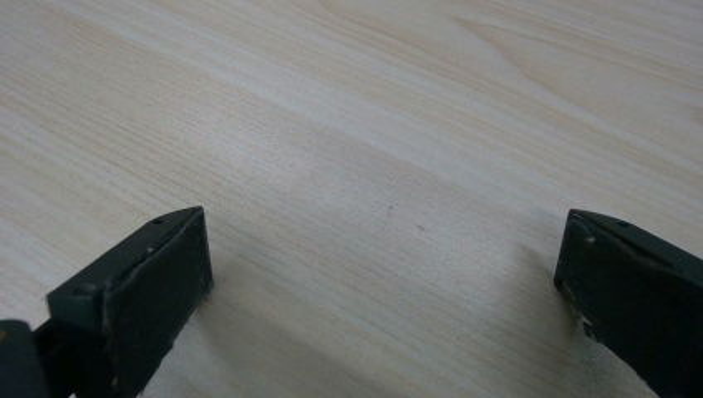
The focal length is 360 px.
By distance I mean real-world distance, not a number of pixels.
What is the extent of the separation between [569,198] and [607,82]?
0.053 meters

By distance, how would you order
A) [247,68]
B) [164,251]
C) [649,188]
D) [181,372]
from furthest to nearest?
[247,68] → [649,188] → [181,372] → [164,251]

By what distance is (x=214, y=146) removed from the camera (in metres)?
0.116

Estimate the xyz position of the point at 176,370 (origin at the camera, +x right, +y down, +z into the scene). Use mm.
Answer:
(-43, 42, 87)

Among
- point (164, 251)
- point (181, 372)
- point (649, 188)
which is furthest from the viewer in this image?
point (649, 188)

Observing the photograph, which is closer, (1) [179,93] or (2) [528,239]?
(2) [528,239]

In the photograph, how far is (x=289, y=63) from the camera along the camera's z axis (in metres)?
0.132

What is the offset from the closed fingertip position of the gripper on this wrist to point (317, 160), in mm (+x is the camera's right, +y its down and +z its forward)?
(-19, -19, 1)

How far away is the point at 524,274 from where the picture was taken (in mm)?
98

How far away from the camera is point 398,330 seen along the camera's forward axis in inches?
3.60

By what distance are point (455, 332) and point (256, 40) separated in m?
0.122

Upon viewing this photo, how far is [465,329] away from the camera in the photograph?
0.092 meters

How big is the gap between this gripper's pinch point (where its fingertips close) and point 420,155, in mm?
24

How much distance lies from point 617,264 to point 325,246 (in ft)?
0.219

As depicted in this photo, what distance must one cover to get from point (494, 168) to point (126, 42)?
14.2 centimetres

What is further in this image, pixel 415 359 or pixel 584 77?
pixel 584 77

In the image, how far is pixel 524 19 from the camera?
14.2 cm

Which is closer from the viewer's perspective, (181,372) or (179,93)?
(181,372)

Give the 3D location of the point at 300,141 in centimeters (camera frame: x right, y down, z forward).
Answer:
(-1.6, -1.8, 11.6)

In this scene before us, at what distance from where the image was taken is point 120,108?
12.3 centimetres

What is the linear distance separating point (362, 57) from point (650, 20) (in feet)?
0.379

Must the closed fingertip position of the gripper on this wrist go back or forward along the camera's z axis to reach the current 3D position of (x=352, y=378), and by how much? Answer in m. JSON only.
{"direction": "back", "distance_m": 0.026}

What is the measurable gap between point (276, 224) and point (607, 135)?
4.36 inches

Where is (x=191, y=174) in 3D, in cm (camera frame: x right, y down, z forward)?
(-4.9, -0.7, 11.1)

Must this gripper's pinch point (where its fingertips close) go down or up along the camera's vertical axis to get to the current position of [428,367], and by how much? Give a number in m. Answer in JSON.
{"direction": "down", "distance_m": 0.035}

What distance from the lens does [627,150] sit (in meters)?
0.115

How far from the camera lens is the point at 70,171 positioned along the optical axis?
112mm
